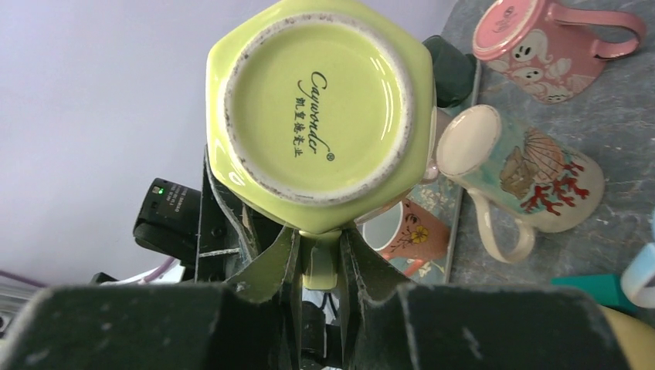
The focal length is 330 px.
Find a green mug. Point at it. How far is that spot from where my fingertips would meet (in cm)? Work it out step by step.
Where the fingertips would meet: at (322, 223), depth ≈ 15.0 cm
Green mug: at (321, 108), depth ≈ 8.5 cm
Forward = object depth − fingertip depth = 8.5 − 15.0 = -6.5 cm
Right of the fingertips ≈ 0.1 cm
Down from the fingertips ≈ -3.6 cm
Total distance = √(forward² + right² + down²) = √((-6.5)² + 0.1² + (-3.6)²) = 7.4 cm
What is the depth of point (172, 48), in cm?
63.3
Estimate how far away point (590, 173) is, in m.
0.313
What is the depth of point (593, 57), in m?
0.351
